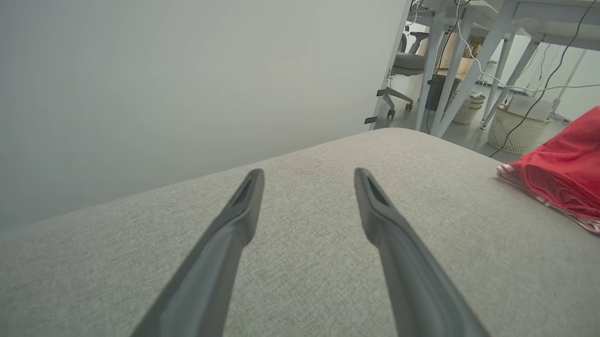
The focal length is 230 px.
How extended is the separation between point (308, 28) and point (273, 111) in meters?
0.189

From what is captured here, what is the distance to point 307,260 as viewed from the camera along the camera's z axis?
169mm

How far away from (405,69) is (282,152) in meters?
1.231

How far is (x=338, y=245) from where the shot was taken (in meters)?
0.184

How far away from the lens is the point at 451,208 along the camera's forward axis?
25.0 cm

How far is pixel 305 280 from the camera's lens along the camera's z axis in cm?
15.5

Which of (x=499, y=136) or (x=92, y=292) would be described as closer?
(x=92, y=292)

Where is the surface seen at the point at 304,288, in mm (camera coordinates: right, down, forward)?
(4, 85, 150)

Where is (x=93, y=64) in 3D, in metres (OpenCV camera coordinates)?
(-0.287, -0.133, 0.307)

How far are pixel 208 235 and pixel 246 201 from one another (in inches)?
0.69

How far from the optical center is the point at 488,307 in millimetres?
151

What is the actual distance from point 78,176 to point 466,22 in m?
1.462

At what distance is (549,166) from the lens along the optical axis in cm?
29.0

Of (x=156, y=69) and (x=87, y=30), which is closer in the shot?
(x=87, y=30)

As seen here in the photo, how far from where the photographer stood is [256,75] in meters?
0.457

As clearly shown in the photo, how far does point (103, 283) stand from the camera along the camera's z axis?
138mm

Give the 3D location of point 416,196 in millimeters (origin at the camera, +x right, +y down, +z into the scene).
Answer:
(136, 42, 262)

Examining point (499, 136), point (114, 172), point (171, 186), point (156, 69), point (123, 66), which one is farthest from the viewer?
point (499, 136)

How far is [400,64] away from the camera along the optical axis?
1.397 m

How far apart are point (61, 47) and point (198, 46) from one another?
176mm

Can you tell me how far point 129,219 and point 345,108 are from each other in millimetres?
583

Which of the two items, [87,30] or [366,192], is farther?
[87,30]

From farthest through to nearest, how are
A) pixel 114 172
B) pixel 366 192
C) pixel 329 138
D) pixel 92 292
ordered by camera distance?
1. pixel 329 138
2. pixel 114 172
3. pixel 92 292
4. pixel 366 192
